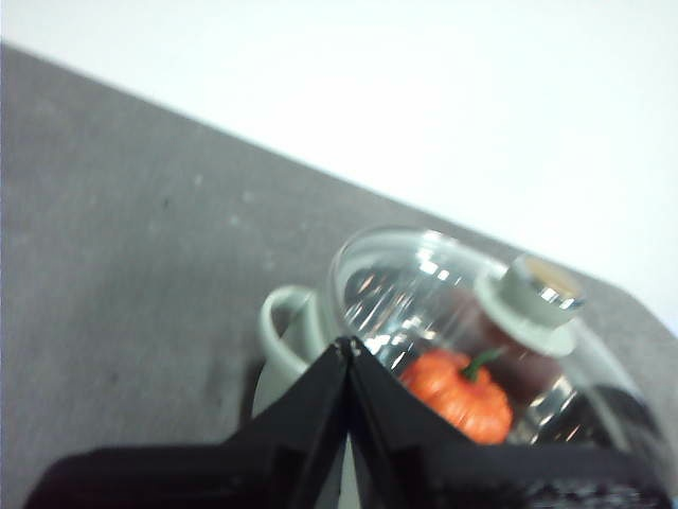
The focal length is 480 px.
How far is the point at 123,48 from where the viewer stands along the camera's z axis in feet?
2.218

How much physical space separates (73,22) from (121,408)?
580 mm

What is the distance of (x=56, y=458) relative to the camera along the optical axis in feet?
0.880

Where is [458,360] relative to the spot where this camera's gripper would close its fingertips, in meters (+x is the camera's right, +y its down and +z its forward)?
(0.082, 0.050, 0.222)

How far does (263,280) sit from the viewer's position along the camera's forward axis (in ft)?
1.617

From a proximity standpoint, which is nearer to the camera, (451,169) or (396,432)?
(396,432)

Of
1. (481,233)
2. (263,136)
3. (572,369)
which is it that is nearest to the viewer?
(572,369)

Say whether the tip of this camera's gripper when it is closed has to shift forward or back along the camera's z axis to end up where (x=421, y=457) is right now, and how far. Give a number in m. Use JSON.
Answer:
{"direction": "back", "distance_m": 0.077}

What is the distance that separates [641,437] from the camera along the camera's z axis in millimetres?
311

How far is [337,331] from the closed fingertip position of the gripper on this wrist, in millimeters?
126

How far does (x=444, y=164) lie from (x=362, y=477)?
2.646 ft

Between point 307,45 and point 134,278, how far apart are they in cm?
46.3

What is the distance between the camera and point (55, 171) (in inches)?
18.79

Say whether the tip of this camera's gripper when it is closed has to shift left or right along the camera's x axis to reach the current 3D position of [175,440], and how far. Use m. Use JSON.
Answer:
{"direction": "left", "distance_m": 0.110}

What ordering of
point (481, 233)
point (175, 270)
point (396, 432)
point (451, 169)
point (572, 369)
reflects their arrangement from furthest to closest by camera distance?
point (481, 233) > point (451, 169) > point (175, 270) > point (572, 369) > point (396, 432)

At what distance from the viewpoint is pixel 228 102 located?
2.427 ft

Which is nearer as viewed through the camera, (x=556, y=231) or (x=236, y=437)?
(x=236, y=437)

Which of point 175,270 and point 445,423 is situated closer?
point 445,423

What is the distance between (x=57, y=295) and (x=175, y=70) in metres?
0.458

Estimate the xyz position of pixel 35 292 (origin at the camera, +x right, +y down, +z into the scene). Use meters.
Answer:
(-0.225, 0.027, 0.349)

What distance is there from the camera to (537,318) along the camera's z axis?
274 mm

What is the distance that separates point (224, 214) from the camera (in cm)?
56.1

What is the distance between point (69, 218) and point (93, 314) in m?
0.121

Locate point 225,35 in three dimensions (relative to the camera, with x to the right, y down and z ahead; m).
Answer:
(-0.173, -0.312, 0.687)

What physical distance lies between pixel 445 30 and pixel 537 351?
60.1 centimetres

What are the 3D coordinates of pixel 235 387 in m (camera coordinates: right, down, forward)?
(-0.084, 0.101, 0.366)

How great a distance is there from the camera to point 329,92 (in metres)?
0.756
